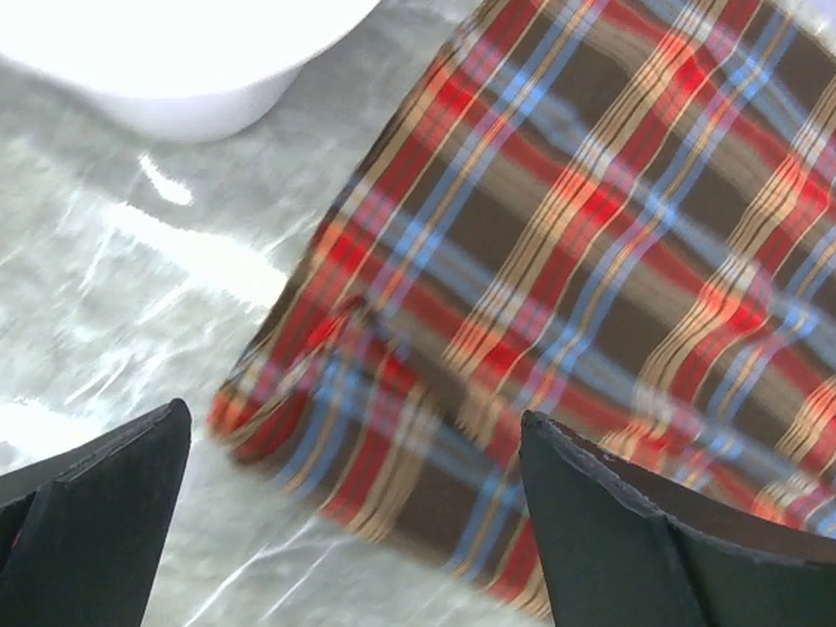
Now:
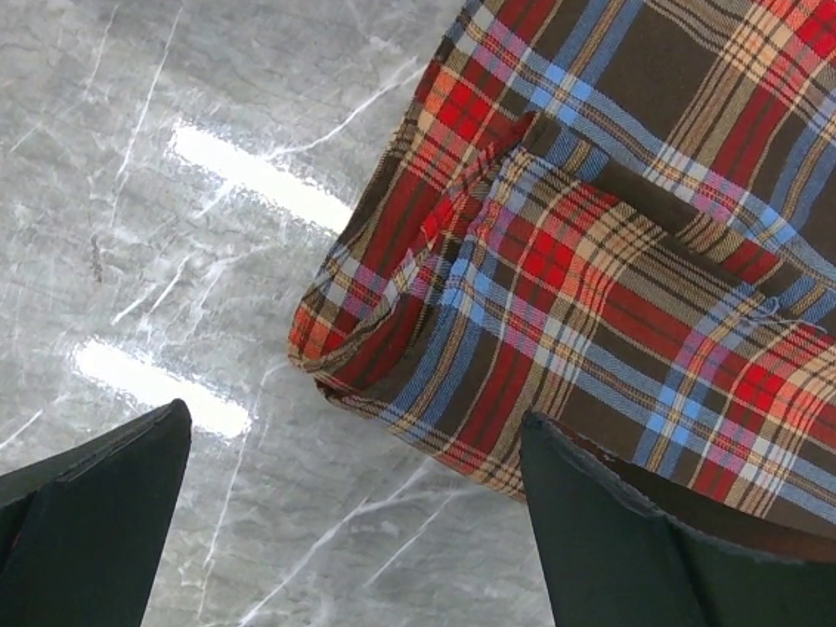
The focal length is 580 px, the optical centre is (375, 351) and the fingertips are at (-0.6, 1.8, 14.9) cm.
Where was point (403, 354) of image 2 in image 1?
[293, 431]
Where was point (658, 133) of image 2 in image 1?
[488, 272]
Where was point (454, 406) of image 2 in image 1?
[332, 471]
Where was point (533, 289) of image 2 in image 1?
[391, 388]
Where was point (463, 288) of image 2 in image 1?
[334, 386]
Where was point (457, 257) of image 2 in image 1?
[330, 364]
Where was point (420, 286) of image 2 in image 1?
[306, 381]
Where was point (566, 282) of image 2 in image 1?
[416, 383]
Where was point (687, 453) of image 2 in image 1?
[513, 512]
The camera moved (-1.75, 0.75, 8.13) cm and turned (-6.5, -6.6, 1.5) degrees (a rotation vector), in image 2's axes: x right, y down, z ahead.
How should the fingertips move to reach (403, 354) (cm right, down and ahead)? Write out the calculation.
Same point in image 1: (293, 431)
Lens distortion: small
Corrected for the turn = (293, 431) rotated by (6.5, 6.6, -1.5) degrees = (362, 365)
Disparity in x = 362 − 403 = -41 px
Pixels from centre = 362 − 375 = -13 px
Depth = (focal length × move right − pixels from centre × move ahead) ÷ disparity = (580 × (-1.75) − (-13) × 8.13) ÷ (-41) = (-1015 − (-105.69)) ÷ (-41) = -909.31 ÷ (-41) = 22.2 cm
Right of the camera = (x − centre x) × depth ÷ focal length = (403 − 375) × 22.2 ÷ 580 = 1.1 cm
Down from the camera = (y − centre y) × depth ÷ focal length = (354 − 351) × 22.2 ÷ 580 = 0.1 cm
From the fingertips = (right, down, depth) − fingertips = (1.1, 0.1, 22.2) − (-0.6, 1.8, 14.9) = (1.7, -1.7, 7.3) cm
Is that point where the fingertips would close? no
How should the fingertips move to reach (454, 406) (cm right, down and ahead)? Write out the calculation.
Same point in image 1: (332, 471)
Lens distortion: small
Corrected for the turn = (332, 471) rotated by (6.5, 6.6, -1.5) degrees = (401, 404)
Disparity in x = 401 − 454 = -53 px
Pixels from centre = 401 − 375 = 26 px
Depth = (focal length × move right − pixels from centre × move ahead) ÷ disparity = (580 × (-1.75) − 26 × 8.13) ÷ (-53) = (-1015 − 211.38) ÷ (-53) = -1226.38 ÷ (-53) = 23.1 cm
Right of the camera = (x − centre x) × depth ÷ focal length = (454 − 375) × 23.1 ÷ 580 = 3.1 cm
Down from the camera = (y − centre y) × depth ÷ focal length = (406 − 351) × 23.1 ÷ 580 = 2.2 cm
From the fingertips = (right, down, depth) − fingertips = (3.1, 2.2, 23.1) − (-0.6, 1.8, 14.9) = (3.7, 0.4, 8.2) cm
Is that point where the fingertips would close? no
